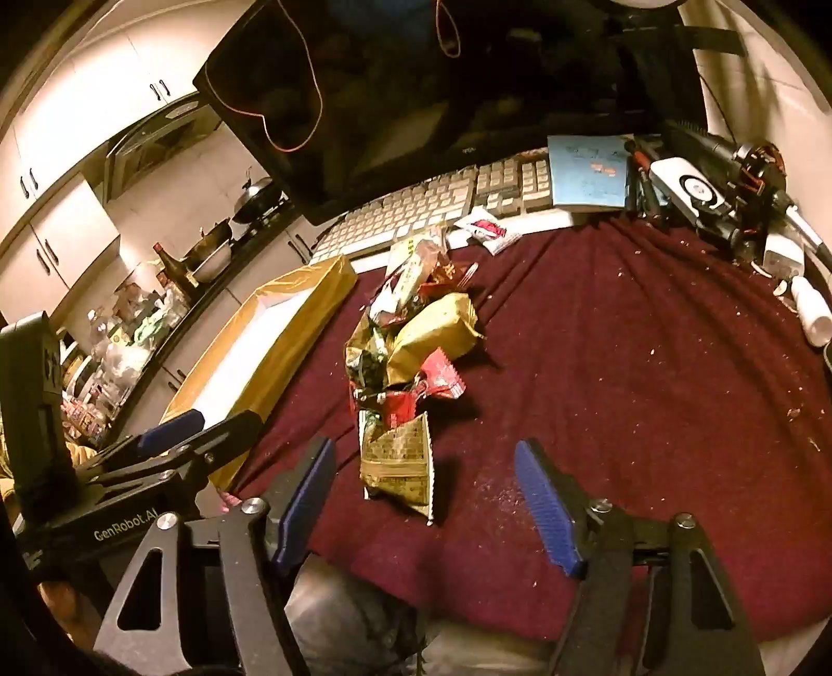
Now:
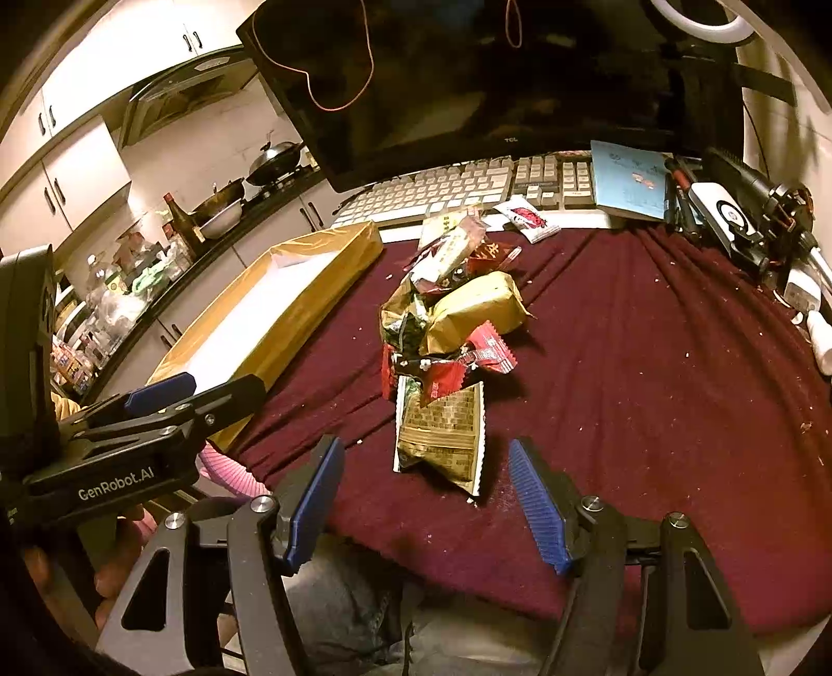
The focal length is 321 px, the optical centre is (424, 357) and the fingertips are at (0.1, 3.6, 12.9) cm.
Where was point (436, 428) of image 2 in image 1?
[387, 459]
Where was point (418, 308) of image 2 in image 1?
[377, 342]
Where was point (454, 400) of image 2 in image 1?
[402, 432]
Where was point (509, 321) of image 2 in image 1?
[462, 344]
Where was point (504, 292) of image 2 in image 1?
[452, 317]
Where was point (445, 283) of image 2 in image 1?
[404, 312]
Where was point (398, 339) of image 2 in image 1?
[359, 375]
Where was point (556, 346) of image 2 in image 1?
[513, 361]
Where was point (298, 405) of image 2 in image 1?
[283, 443]
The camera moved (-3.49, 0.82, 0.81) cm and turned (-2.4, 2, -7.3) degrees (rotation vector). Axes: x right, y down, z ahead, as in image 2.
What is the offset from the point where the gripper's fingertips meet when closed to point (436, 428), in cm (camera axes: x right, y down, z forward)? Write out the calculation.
In image 1: (387, 459)
Lens distortion: small
Corrected for the turn = (387, 459) rotated by (2.4, -2, 7.3) degrees = (364, 439)
Parallax in x = 364 - 436 = -72 px
Pixels from centre = 364 - 424 = -60 px
Depth = (focal length * move right - pixels from centre * move ahead) / parallax = (321 * (-3.49) - (-60) * 0.81) / (-72) = (-1120.29 - (-48.6)) / (-72) = -1071.69 / (-72) = 14.9 cm
Right of the camera = (x - centre x) * depth / focal length = (436 - 424) * 14.9 / 321 = 0.6 cm
Down from the camera = (y - centre y) * depth / focal length = (428 - 357) * 14.9 / 321 = 3.3 cm
Offset = (right, down, depth) - fingertips = (0.6, 3.3, 14.9) - (0.1, 3.6, 12.9) = (0.5, -0.3, 2.0) cm
Is that point where the fingertips would close? no
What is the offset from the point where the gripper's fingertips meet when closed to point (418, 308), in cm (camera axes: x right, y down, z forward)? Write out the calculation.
In image 1: (377, 342)
Lens distortion: small
Corrected for the turn = (377, 342) rotated by (2.4, -2, 7.3) degrees = (369, 322)
Parallax in x = 369 - 418 = -49 px
Pixels from centre = 369 - 424 = -55 px
Depth = (focal length * move right - pixels from centre * move ahead) / parallax = (321 * (-3.49) - (-55) * 0.81) / (-49) = (-1120.29 - (-44.55)) / (-49) = -1075.74 / (-49) = 22.0 cm
Right of the camera = (x - centre x) * depth / focal length = (418 - 424) * 22.0 / 321 = -0.4 cm
Down from the camera = (y - centre y) * depth / focal length = (308 - 357) * 22.0 / 321 = -3.4 cm
Offset = (right, down, depth) - fingertips = (-0.4, -3.4, 22.0) - (0.1, 3.6, 12.9) = (-0.5, -7.0, 9.1) cm
Is that point where the fingertips would close? no
